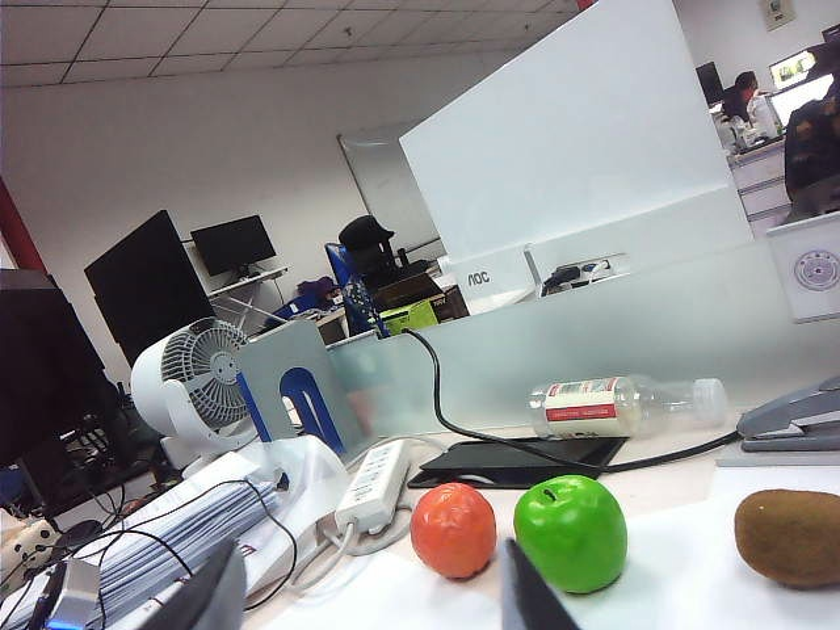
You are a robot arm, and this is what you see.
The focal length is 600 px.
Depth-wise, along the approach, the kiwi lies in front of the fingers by 0.18 m.
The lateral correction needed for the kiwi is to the right.
